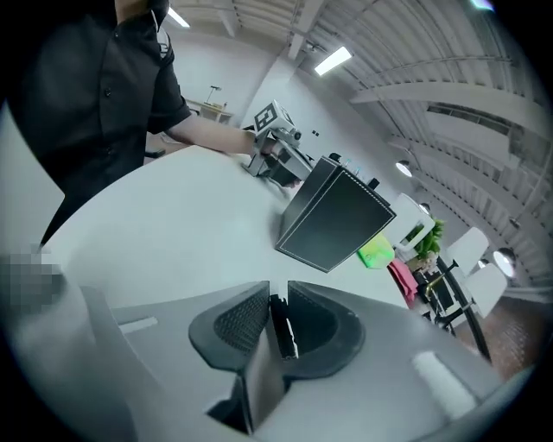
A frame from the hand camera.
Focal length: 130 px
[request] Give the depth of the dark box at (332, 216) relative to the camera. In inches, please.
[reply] 4.9in from the camera.
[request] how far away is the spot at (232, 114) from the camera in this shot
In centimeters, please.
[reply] Roughly 269.6cm from the viewpoint.
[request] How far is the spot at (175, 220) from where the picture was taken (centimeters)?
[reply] Around 11.7cm.
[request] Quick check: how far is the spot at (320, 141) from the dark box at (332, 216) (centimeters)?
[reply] They're about 393.7cm apart.
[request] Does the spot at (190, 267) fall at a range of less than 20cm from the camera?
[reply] yes
